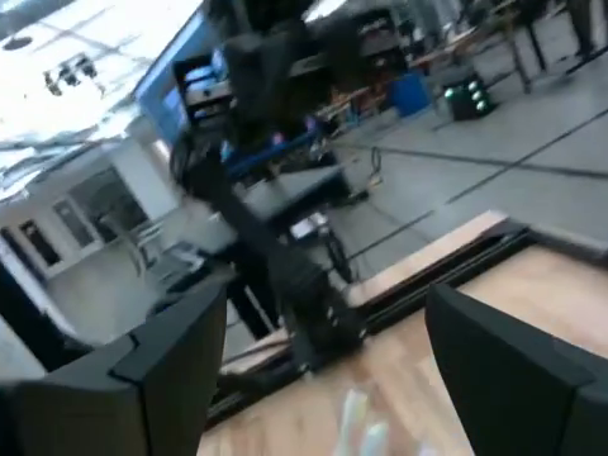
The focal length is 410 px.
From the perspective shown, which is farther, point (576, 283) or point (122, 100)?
point (122, 100)

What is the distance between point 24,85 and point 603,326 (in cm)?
512.2

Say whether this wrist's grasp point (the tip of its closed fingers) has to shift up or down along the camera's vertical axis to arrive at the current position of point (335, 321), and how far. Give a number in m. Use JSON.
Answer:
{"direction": "down", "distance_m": 0.129}

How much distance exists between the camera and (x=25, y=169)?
4304 millimetres

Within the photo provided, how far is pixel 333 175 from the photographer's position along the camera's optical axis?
1.194m

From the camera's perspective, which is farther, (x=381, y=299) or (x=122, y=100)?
(x=122, y=100)

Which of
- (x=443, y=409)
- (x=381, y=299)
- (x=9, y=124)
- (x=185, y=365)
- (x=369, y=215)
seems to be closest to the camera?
(x=185, y=365)

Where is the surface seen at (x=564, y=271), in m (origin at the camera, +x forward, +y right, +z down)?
(0.584, 0.364, 0.061)

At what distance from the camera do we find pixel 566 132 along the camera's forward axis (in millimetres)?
3240

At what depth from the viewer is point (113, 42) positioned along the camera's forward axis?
4.198 m

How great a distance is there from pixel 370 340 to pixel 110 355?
2.063 feet

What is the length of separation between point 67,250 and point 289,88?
5121mm

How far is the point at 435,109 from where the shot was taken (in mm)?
6003

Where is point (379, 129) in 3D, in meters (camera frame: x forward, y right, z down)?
(6.393, 1.157, -1.519)

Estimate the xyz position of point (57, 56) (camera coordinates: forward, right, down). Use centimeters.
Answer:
(413.3, -256.6, -178.6)

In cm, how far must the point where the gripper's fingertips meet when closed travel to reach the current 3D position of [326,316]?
55.8

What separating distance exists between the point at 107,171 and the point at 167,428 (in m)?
5.006

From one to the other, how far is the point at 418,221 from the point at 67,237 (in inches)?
151.57

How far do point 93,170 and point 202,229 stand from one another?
12.299 feet

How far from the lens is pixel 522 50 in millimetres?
4975

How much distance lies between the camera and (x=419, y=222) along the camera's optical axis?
3071 millimetres

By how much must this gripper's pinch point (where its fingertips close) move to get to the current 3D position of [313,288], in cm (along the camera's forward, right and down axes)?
(51.6, 0.7, 7.3)

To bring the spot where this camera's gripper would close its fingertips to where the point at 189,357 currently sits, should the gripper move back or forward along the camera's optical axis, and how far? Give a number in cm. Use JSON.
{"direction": "back", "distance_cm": 3.3}

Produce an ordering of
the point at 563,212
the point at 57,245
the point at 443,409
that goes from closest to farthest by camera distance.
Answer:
the point at 443,409, the point at 563,212, the point at 57,245

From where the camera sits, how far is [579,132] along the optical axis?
312.6 cm

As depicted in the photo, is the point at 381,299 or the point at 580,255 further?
the point at 381,299

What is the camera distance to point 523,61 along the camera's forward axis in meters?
4.986
